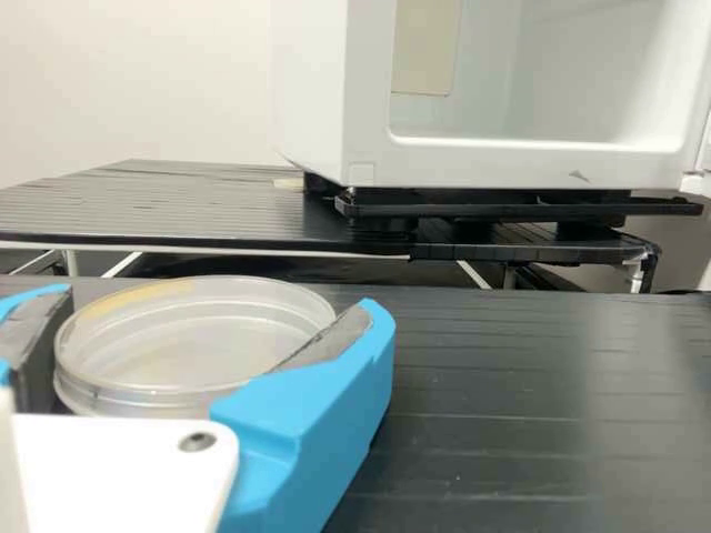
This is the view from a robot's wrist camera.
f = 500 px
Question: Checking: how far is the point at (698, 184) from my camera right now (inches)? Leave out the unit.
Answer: 15

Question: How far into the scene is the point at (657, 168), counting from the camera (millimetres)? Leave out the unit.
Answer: 372

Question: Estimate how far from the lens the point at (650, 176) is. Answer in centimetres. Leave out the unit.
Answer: 37

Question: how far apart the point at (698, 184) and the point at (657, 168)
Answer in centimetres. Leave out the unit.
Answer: 4

